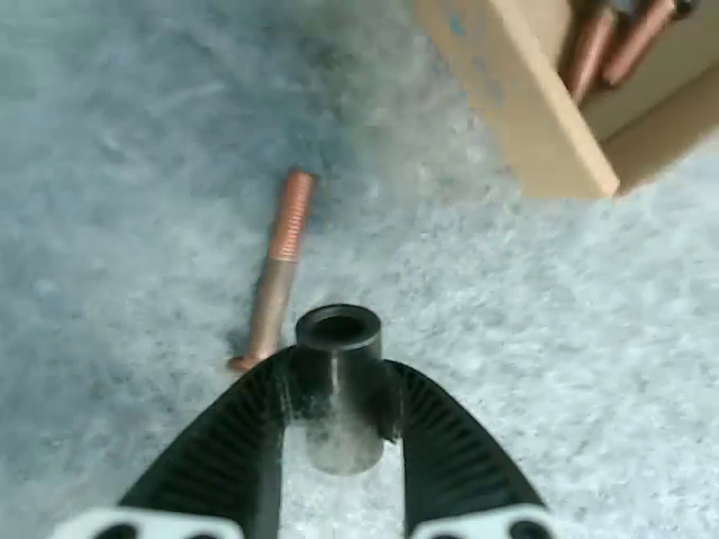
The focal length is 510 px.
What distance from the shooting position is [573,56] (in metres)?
0.168

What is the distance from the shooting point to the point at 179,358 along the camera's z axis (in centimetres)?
17.5

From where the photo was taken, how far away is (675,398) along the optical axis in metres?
0.195

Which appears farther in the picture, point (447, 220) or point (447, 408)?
point (447, 220)

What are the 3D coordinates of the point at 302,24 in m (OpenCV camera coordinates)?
(-0.022, -0.079, 0.164)

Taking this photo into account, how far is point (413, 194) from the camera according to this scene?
175mm

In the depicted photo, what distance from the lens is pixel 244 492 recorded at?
8.5 centimetres

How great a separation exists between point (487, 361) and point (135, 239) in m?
0.129

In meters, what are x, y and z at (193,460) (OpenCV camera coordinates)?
(-0.030, 0.032, 0.086)

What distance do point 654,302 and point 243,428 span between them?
6.28 inches

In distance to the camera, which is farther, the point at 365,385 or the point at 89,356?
the point at 89,356

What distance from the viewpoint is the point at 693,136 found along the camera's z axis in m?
0.135

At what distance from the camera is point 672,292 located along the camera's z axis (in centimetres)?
18.9

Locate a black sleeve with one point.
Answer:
(338, 335)

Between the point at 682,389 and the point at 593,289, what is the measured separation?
5.5 centimetres

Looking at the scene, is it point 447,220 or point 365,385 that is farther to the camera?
point 447,220

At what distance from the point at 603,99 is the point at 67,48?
0.575 ft

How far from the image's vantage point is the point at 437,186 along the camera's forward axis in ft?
0.576
